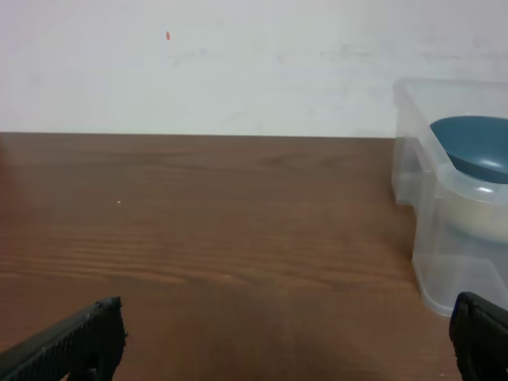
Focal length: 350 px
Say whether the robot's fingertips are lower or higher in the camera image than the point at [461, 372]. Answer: higher
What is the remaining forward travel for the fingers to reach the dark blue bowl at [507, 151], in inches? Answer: 13.1
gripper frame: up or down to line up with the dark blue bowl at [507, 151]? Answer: down
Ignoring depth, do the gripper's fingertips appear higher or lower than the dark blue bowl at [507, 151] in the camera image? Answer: lower
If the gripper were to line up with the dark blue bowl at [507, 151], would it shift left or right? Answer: right
